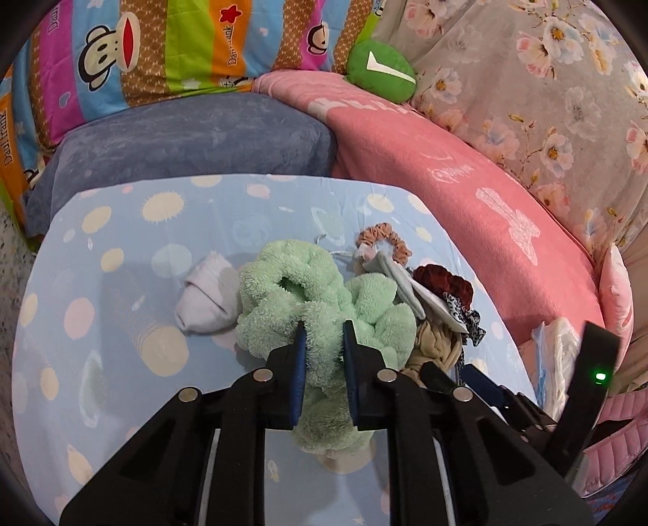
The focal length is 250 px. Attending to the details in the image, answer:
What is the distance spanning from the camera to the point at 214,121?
0.500m

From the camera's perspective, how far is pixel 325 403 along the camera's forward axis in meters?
0.109

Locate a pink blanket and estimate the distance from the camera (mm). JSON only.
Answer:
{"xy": [464, 191], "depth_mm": 468}

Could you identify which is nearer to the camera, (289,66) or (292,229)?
(292,229)

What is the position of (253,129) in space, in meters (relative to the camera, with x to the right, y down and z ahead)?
(-0.169, -0.315, 0.512)

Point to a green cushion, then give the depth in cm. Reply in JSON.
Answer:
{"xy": [380, 74], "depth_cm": 86.7}

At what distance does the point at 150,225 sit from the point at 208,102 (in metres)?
0.571

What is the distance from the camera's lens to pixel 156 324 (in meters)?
0.187

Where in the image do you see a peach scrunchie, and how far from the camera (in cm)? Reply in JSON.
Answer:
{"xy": [381, 235], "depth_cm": 32.6}

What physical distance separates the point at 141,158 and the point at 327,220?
358 millimetres

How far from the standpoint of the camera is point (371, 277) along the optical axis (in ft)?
0.659

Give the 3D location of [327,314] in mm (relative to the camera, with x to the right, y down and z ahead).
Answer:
(2, 25, 121)

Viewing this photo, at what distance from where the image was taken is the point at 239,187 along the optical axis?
334 millimetres

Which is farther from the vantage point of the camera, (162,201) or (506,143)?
(506,143)

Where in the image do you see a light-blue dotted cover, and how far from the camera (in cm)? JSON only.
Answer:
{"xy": [122, 251], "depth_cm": 21.7}

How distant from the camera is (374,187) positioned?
44.3 centimetres

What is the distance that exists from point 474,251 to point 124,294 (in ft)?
1.893

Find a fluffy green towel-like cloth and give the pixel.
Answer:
(324,299)

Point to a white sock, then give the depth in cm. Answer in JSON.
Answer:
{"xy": [204, 299], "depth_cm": 18.5}

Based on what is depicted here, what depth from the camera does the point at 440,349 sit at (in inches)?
8.23

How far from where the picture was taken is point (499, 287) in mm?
427

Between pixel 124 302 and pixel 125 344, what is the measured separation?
1.78 inches

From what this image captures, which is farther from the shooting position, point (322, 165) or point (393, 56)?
point (393, 56)
